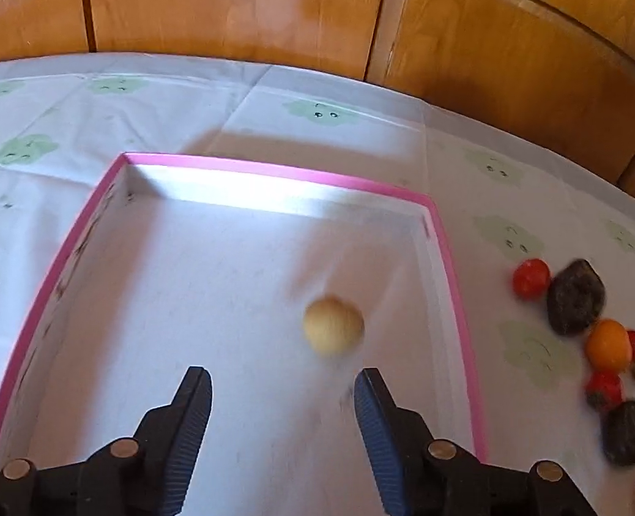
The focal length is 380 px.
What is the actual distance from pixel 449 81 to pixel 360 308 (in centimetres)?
32.4

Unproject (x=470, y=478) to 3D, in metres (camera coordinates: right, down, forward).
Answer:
(0.034, 0.046, 0.065)

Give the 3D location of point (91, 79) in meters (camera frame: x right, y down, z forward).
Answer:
(-0.233, -0.193, 0.312)

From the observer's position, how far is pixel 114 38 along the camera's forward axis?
1.242ft

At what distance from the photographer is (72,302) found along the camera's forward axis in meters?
0.150

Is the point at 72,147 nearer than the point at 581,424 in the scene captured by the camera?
No

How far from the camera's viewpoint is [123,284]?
0.169 metres

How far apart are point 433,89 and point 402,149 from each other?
15.2 cm

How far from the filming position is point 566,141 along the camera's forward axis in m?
0.388

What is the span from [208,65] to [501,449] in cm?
41.5

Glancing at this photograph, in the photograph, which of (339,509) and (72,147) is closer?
(339,509)

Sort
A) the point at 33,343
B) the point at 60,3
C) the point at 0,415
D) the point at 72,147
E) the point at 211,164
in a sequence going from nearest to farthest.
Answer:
the point at 0,415
the point at 33,343
the point at 211,164
the point at 72,147
the point at 60,3

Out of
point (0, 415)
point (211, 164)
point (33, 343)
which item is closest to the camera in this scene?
point (0, 415)

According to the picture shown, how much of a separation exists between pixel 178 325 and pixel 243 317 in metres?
0.031

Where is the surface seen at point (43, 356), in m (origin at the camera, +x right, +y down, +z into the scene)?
(-0.117, 0.042, 0.126)

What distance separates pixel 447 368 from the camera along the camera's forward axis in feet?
0.534

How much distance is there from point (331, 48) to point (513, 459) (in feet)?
1.348

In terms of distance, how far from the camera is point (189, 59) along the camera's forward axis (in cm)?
36.0

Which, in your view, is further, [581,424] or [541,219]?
[541,219]

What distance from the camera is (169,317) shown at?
0.536 feet

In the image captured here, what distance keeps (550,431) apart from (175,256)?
23.0 cm

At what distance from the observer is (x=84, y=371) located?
0.137 m

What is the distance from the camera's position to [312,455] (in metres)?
0.137
